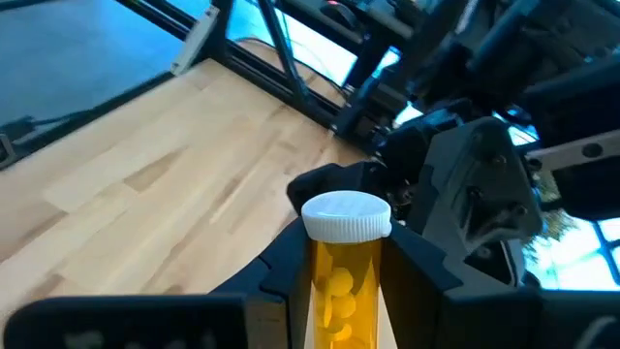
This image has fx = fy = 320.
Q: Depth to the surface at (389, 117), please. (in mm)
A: 631 millimetres.
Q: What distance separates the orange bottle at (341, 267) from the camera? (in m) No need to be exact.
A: 0.09 metres.
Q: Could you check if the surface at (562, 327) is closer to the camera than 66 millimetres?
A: Yes.
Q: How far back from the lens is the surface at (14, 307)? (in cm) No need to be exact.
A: 29 centimetres.
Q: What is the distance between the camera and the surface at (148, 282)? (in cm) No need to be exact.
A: 35 centimetres.
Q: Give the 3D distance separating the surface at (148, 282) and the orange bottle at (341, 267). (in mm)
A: 343 millimetres.
